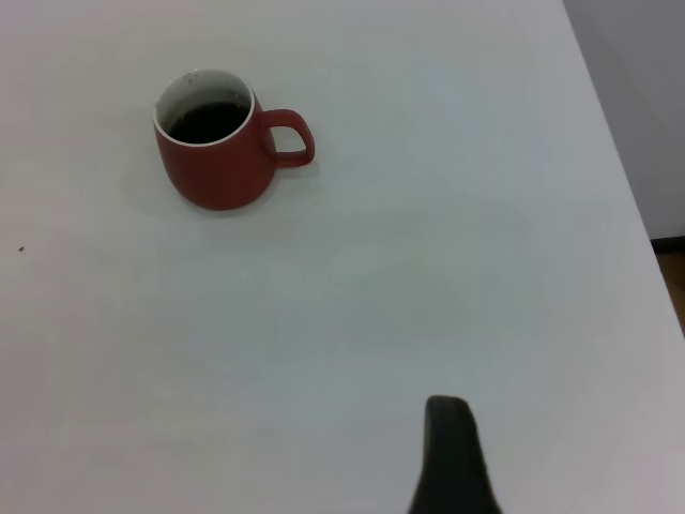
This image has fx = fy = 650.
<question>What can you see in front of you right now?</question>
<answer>I see a pale, smooth tabletop with a dark red mug on it, holding some dark liquid. A black finger, probably part of my gripper, pokes in from the bottom edge. Most of the tabletop is empty.</answer>
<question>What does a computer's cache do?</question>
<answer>It keeps recently or often used data close at hand so the computer can get it again faster.</answer>
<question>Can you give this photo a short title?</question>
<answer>Mug on a pale table</answer>
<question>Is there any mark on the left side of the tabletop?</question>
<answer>Yes, there's a tiny dark speck on the otherwise plain surface near the left edge.</answer>
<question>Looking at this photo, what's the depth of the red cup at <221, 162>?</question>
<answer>about 19.7in</answer>
